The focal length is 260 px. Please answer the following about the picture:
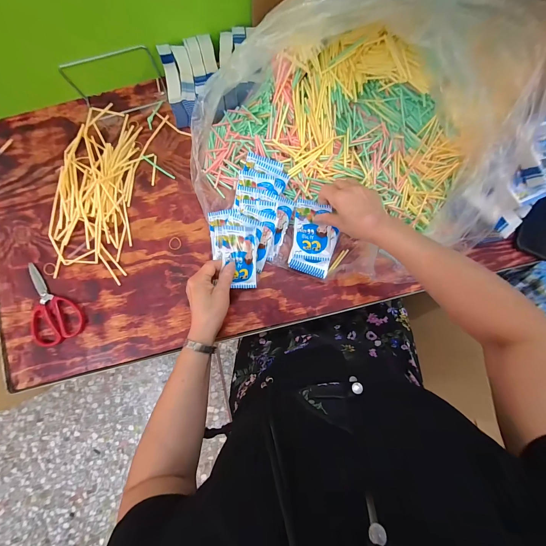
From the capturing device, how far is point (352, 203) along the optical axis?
37.6 cm

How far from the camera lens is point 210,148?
48.2cm

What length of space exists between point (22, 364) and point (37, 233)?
0.229 m

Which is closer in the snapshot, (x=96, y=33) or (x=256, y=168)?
(x=256, y=168)

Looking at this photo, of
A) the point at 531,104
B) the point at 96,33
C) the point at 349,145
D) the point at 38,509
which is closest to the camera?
the point at 531,104

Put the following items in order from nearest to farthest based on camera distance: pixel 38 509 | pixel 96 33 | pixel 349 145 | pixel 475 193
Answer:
pixel 475 193, pixel 349 145, pixel 96 33, pixel 38 509

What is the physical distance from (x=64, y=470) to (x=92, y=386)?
315mm

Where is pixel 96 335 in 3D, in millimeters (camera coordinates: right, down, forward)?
(-310, 108, 472)

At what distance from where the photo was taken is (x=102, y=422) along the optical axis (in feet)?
3.435

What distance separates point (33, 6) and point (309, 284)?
2.856ft

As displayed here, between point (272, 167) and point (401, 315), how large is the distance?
38.7 centimetres

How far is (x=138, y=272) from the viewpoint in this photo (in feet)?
1.573

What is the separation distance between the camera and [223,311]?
403 mm

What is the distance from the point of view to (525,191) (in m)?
0.419

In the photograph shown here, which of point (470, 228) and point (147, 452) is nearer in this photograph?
point (147, 452)

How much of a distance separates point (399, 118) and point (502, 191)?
0.708 feet

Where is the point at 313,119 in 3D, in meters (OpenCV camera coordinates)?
(0.071, -0.270, 0.455)

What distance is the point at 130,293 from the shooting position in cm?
47.8

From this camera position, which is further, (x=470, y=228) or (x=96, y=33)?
(x=96, y=33)

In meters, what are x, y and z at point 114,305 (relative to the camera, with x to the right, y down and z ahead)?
(-0.280, 0.057, 0.472)

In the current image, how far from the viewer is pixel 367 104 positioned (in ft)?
1.568

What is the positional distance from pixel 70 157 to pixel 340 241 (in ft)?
1.702

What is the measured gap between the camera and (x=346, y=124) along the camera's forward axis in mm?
478
